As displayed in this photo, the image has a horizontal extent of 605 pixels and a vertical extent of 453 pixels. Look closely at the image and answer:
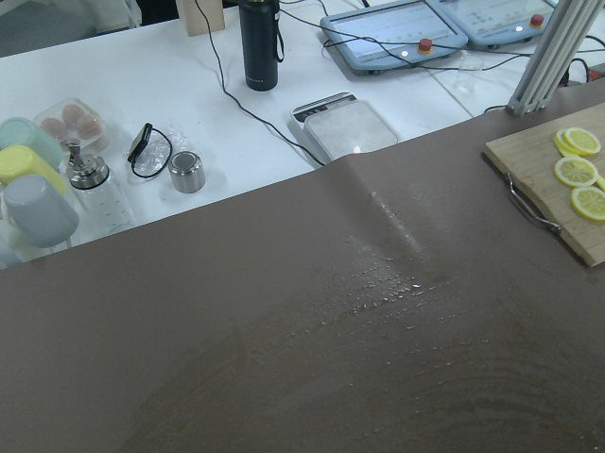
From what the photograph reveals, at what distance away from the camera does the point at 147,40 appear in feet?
3.474

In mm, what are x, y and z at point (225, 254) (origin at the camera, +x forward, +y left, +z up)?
(590, 104, -34)

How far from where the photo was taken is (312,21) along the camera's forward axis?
1112mm

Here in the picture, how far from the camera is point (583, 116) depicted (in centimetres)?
73.9

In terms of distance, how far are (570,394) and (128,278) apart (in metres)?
0.545

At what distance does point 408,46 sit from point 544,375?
2.512ft

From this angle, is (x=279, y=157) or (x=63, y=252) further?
(x=279, y=157)

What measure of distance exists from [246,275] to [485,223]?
0.346 m

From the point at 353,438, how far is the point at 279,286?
19.7 cm

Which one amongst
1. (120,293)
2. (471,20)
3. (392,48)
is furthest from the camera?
(471,20)

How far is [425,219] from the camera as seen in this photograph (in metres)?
0.631

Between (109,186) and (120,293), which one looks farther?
(109,186)

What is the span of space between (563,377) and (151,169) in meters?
0.713

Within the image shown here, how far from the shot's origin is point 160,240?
0.601m

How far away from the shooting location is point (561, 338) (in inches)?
20.87

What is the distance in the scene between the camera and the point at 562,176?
0.653 metres

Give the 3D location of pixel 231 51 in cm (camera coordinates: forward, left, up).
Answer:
(103.8, 17.0, 42.0)

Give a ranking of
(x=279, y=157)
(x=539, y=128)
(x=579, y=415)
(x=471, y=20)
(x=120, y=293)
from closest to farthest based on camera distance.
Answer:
(x=579, y=415) → (x=120, y=293) → (x=539, y=128) → (x=279, y=157) → (x=471, y=20)

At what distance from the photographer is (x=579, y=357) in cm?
51.7

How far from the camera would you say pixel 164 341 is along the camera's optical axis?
0.520 m

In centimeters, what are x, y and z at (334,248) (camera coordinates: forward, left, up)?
(59.9, -4.2, -2.7)

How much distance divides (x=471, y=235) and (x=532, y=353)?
17.3 cm

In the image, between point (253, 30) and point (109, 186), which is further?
point (253, 30)
